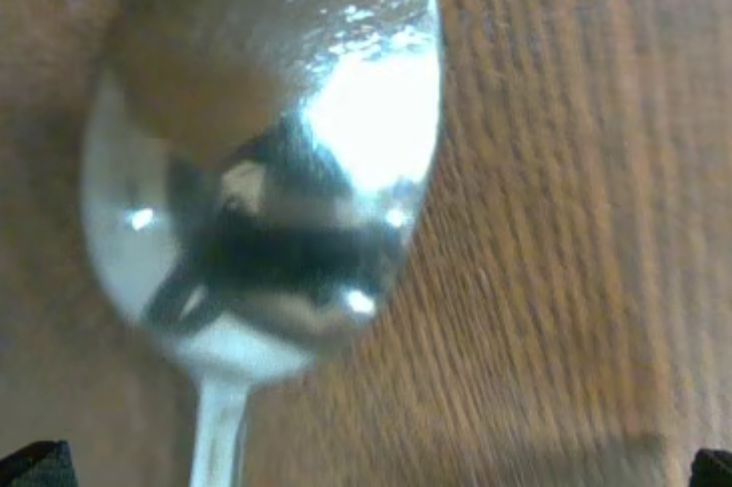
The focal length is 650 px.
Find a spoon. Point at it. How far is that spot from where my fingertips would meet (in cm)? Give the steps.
Where the fingertips would meet: pixel (373, 478), depth ≈ 9.5 cm
Spoon: pixel (263, 125), depth ≈ 8.7 cm
Ahead = object depth - fingertip depth = 8.7 - 9.5 = -0.8 cm
Right of the fingertips ≈ -1.5 cm
Down from the fingertips ≈ -5.0 cm
Total distance = √(ahead² + right² + down²) = √((-0.8)² + (-1.5)² + (-5.0)²) = 5.3 cm
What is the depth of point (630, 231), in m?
0.09
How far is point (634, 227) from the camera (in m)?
0.09
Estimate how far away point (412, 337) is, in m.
0.10
